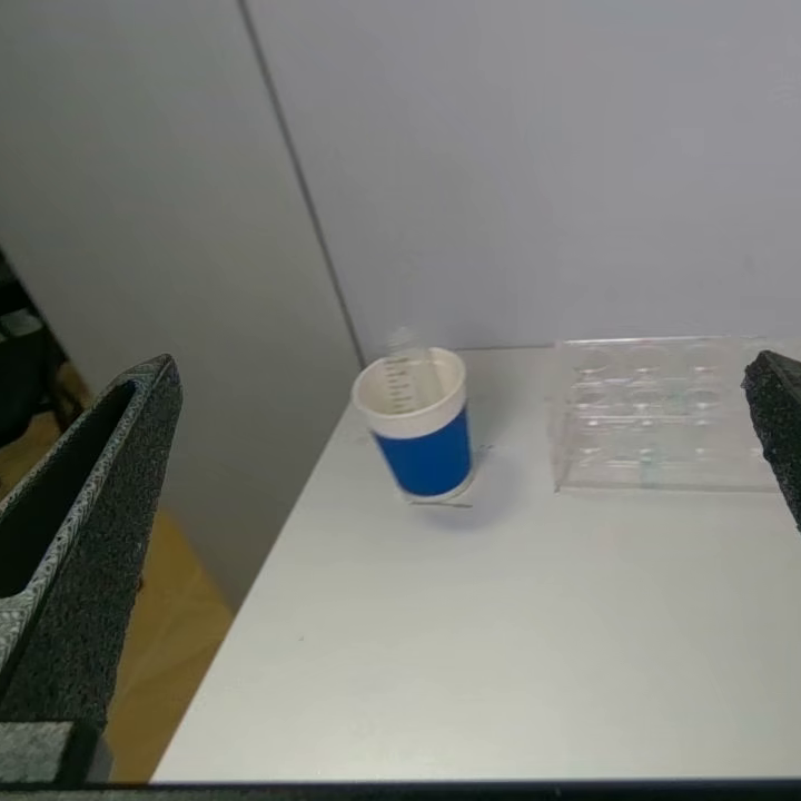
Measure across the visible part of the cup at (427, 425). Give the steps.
Real size ≈ 6.7 cm
Edge pixels: (374, 437), (466, 417)
Apparent size = sqrt((466 - 374)^2 + (437 - 417)^2) = 94 px
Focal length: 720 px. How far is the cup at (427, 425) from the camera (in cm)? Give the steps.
Distance from the camera = focal length * real size / apparent size = 720 * 6.7 / 94 = 51.3 cm
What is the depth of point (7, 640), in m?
0.069
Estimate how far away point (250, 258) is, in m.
0.690
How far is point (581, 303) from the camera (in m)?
0.613
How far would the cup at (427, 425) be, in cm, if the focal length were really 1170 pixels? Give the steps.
Distance from the camera = focal length * real size / apparent size = 1170 * 6.7 / 94 = 83.4 cm
